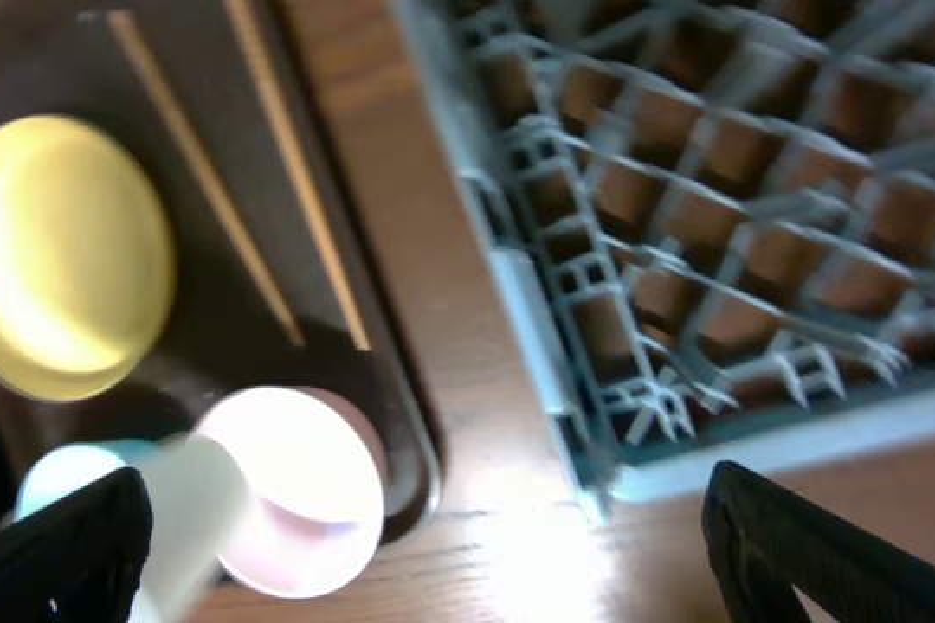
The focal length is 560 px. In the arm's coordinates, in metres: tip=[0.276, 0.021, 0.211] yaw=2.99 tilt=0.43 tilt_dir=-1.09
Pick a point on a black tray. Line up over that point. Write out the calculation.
Black tray: at (37, 61)
Where the gripper would land: (523, 340)
Error right in the picture ≈ -0.324 m
Error up in the picture ≈ 0.174 m
Picture right, in the arm's axes = (cos(yaw), sin(yaw)) = (cos(2.99), sin(2.99)) = (-0.989, 0.151)
Picture up, in the arm's axes = (-sin(yaw), cos(yaw)) = (-0.151, -0.989)
Move = error right × picture right + error up × picture up = -0.324 × (-0.989, 0.151) + 0.174 × (-0.151, -0.989) = (0.294, -0.221) m
Goal = tip + move = (0.276, 0.021) + (0.294, -0.221) = (0.570, -0.200) m
Length of the move = √(0.294² + (-0.221)²) = 0.368 m
Already lined up (within 0.02 m)? 0.368 ≥ 0.02, so no
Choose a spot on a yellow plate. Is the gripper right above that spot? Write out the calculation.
Yellow plate: at (58, 256)
Where the gripper would land: (523, 340)
Error right in the picture ≈ -0.315 m
Error up in the picture ≈ 0.044 m
Picture right, in the arm's axes = (cos(yaw), sin(yaw)) = (cos(2.99), sin(2.99)) = (-0.989, 0.151)
Picture up, in the arm's axes = (-sin(yaw), cos(yaw)) = (-0.151, -0.989)
Move = error right × picture right + error up × picture up = -0.315 × (-0.989, 0.151) + 0.044 × (-0.151, -0.989) = (0.305, -0.091) m
Goal = tip + move = (0.276, 0.021) + (0.305, -0.091) = (0.581, -0.070) m
Length of the move = √(0.305² + (-0.091)²) = 0.318 m
Lined up (within 0.02 m)? 0.318 ≥ 0.02, so no
